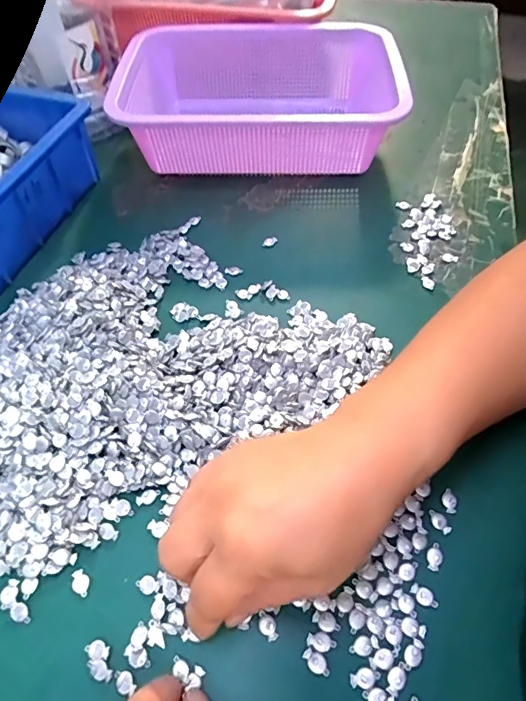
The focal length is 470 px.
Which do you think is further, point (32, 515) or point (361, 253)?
point (361, 253)

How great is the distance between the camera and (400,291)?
1.216ft

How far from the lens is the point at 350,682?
0.223 m

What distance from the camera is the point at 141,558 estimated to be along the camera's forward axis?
0.259 meters

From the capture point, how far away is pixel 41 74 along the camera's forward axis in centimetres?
49.5

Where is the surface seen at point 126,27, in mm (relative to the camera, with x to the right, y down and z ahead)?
(-148, -350, 510)

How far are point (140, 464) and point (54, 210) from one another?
0.256m

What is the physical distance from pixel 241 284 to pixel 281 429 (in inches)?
5.38

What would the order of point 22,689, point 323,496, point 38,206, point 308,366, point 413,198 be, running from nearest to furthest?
point 323,496
point 22,689
point 308,366
point 38,206
point 413,198

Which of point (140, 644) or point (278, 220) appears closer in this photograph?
point (140, 644)

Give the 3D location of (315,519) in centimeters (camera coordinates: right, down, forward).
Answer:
(2.1, 6.8, 19.0)

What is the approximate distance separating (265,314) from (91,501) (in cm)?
17.6

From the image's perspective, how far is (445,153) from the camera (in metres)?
0.479

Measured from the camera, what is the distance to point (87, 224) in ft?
1.380

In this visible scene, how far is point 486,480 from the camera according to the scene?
27.7cm

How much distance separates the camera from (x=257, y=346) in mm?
317

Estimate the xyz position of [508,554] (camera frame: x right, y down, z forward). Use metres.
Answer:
(0.134, 0.111, 0.256)

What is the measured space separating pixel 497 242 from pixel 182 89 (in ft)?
1.206

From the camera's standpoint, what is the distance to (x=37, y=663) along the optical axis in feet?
0.766

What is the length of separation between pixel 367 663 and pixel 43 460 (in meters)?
0.204

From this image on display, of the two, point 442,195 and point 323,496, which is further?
point 442,195

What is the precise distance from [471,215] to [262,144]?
7.72 inches

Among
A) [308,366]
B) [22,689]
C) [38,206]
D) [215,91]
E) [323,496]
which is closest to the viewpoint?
[323,496]
